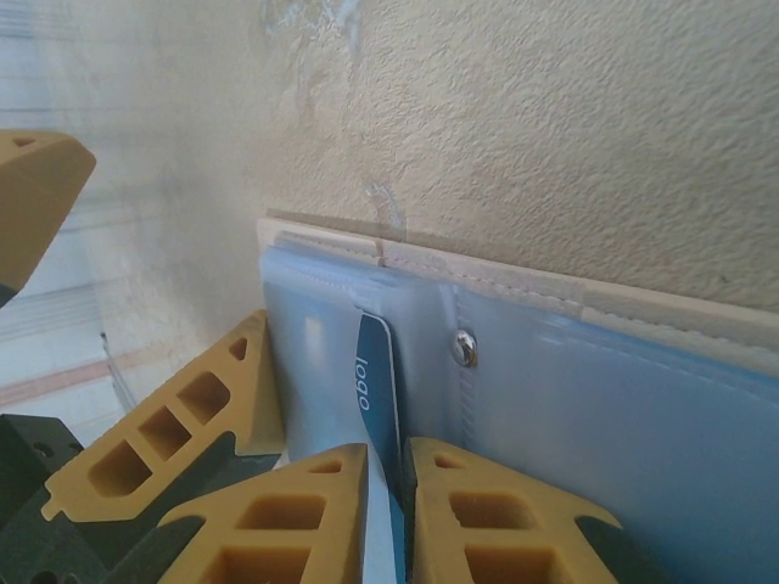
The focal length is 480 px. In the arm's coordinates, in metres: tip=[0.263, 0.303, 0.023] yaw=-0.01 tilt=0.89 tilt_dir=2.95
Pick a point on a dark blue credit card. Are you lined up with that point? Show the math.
Dark blue credit card: at (380, 383)
Going straight down, the gripper lands at: (406, 453)
Offset right in the image ≈ -0.008 m
Offset up in the image ≈ 0.012 m
Image right, in the arm's axes = (cos(yaw), sin(yaw)) = (cos(-0.01), sin(-0.01)) = (1.000, -0.010)
Image up, in the arm's axes = (-sin(yaw), cos(yaw)) = (0.010, 1.000)
Move = offset right × image right + offset up × image up = -0.008 × (1.000, -0.010) + 0.012 × (0.010, 1.000) = (-0.008, 0.012) m
Target = tip + move = (0.263, 0.303) + (-0.008, 0.012) = (0.255, 0.315) m
Length of the move = √((-0.008)² + 0.012²) = 0.014 m
Lined up (within 0.02 m)? 0.014 < 0.02, so yes
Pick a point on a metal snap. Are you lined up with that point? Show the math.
Metal snap: at (461, 348)
Going straight down, the gripper lands at: (406, 453)
Offset right in the image ≈ 0.008 m
Offset up in the image ≈ 0.024 m
Image right, in the arm's axes = (cos(yaw), sin(yaw)) = (cos(-0.01), sin(-0.01)) = (1.000, -0.010)
Image up, in the arm's axes = (-sin(yaw), cos(yaw)) = (0.010, 1.000)
Move = offset right × image right + offset up × image up = 0.008 × (1.000, -0.010) + 0.024 × (0.010, 1.000) = (0.008, 0.024) m
Target = tip + move = (0.263, 0.303) + (0.008, 0.024) = (0.271, 0.327) m
Length of the move = √(0.008² + 0.024²) = 0.025 m
Lined up (within 0.02 m)? 0.025 ≥ 0.02, so no
